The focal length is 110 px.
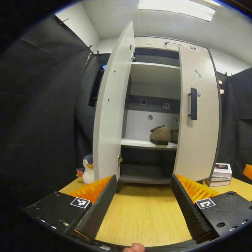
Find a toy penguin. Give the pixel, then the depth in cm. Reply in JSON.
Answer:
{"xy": [88, 169], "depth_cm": 56.4}

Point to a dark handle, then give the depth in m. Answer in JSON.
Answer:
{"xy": [193, 104], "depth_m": 0.364}

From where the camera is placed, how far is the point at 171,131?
1.782 feet

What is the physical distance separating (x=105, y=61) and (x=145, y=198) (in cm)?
132.7

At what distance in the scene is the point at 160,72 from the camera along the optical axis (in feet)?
1.826

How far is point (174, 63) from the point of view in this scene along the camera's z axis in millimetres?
580

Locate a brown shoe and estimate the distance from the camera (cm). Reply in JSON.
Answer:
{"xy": [160, 135], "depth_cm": 42.5}

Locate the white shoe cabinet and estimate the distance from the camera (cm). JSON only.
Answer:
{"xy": [154, 75], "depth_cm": 60.4}

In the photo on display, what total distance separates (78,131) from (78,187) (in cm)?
51.2

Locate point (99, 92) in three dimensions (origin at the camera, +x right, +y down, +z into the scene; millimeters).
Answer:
(-64, -87, 245)

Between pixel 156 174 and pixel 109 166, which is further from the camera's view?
pixel 156 174

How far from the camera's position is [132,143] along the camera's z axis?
1.548 ft

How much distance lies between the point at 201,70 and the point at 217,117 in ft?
0.912

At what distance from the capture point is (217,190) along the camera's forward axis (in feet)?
1.344

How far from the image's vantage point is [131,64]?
510mm

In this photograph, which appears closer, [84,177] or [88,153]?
[84,177]

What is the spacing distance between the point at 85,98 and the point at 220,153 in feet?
4.847

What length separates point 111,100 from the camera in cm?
30.6

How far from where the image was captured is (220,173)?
458mm

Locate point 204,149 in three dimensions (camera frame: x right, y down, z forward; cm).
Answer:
(32.9, 11.4, 38.6)

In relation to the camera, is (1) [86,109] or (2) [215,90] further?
(1) [86,109]
